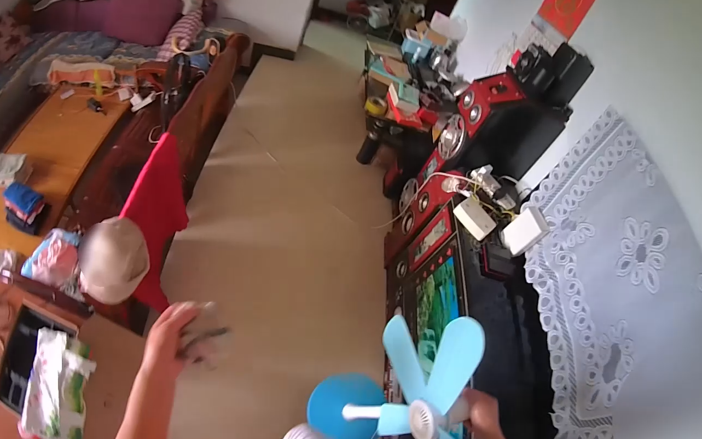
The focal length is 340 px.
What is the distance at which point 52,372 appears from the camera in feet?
1.817

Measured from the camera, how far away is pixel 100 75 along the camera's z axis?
5.036 feet

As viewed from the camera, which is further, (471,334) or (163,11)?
(163,11)

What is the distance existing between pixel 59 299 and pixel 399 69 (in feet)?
7.157

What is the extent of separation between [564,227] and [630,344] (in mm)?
461

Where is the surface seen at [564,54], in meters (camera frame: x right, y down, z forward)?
(0.856, -0.660, 1.021)

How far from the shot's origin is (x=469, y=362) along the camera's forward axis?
40.2cm

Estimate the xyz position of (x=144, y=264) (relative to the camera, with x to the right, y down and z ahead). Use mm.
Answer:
(-529, 113, 740)

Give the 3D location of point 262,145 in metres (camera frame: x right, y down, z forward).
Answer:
(-0.506, -0.431, 1.866)

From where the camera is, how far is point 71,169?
1226 mm

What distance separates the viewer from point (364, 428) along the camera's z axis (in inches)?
39.11

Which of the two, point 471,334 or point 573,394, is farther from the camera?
point 573,394

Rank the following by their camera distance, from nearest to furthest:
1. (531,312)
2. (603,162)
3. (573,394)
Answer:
1. (573,394)
2. (603,162)
3. (531,312)

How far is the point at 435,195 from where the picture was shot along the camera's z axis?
136.8 centimetres

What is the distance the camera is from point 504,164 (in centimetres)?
141.4

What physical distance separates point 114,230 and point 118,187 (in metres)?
0.937

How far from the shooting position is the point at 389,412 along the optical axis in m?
0.624

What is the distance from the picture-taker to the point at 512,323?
105.7 cm

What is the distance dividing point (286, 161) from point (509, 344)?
1.456 metres

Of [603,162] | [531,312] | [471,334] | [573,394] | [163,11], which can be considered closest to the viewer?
[471,334]

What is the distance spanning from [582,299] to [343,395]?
0.831 metres

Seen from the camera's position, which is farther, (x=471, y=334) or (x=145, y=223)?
(x=145, y=223)

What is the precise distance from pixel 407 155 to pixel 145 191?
53.96 inches
